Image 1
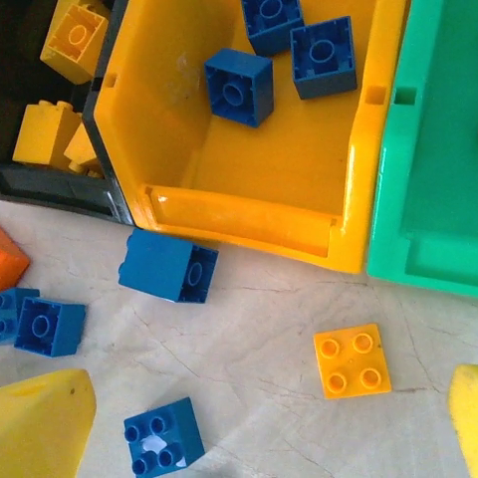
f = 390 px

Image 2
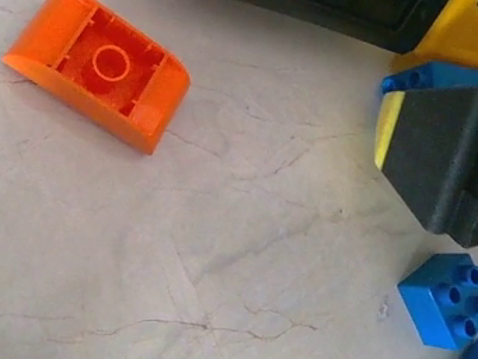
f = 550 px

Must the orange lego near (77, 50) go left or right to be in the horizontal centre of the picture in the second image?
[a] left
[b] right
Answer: b
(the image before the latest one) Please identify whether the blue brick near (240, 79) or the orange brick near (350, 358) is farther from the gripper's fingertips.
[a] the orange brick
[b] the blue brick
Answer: b
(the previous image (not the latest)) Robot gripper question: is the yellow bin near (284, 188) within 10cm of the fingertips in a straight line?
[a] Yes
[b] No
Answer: b
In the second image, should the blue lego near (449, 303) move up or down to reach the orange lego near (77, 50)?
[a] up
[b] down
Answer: a
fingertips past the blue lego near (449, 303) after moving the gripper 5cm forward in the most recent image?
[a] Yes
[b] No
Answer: b
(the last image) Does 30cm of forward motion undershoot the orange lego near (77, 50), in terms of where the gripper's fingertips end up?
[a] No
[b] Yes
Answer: a
